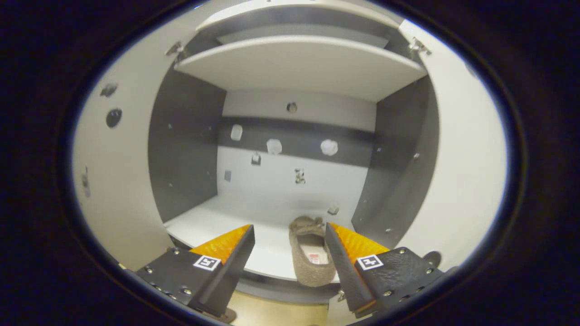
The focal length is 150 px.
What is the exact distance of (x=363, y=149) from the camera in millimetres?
385

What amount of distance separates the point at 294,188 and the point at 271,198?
8.8cm

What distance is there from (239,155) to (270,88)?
264 mm

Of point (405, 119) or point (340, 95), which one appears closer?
point (405, 119)

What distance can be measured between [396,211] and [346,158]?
233 mm

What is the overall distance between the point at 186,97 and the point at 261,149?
0.941ft

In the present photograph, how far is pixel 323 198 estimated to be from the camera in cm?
43.3

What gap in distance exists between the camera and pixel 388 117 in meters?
0.283

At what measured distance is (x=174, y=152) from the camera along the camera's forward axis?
275mm

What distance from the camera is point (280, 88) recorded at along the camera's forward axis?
379 mm

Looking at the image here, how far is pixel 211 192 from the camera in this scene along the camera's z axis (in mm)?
455

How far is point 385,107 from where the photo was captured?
0.295m

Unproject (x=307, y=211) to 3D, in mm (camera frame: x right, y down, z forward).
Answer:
(57, 167, 449)

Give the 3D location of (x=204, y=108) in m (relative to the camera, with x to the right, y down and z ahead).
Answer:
(-0.256, -0.192, 0.344)

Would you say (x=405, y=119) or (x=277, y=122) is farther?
(x=277, y=122)

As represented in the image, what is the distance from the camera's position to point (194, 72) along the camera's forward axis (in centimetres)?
22.3

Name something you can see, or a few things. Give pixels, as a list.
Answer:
- brown fuzzy shoe [311, 260]

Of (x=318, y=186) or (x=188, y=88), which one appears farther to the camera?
(x=318, y=186)
